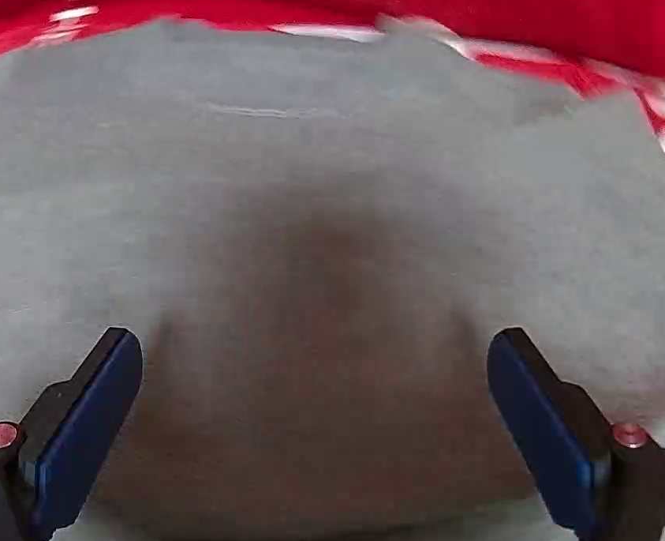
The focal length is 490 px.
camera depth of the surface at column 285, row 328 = 15.2 cm.
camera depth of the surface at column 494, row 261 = 16.8 cm.
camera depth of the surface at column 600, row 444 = 7.3 cm.
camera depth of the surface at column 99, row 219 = 17.1 cm.
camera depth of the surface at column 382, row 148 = 19.7 cm.
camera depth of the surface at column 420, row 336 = 15.1 cm.
